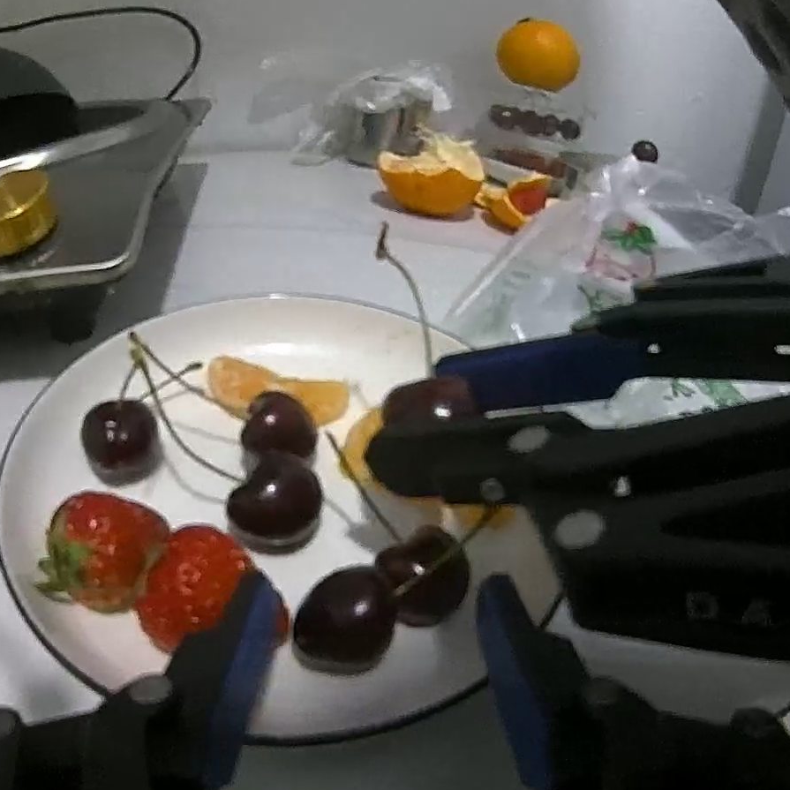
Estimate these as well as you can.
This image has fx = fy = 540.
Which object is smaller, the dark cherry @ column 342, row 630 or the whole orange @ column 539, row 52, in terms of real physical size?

the dark cherry

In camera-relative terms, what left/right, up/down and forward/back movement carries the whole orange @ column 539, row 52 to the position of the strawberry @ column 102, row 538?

left 9.8 inches, down 17.8 inches, back 12.4 inches

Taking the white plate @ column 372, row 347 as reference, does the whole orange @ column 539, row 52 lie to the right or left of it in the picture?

right

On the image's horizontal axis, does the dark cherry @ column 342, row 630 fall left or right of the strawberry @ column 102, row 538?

right

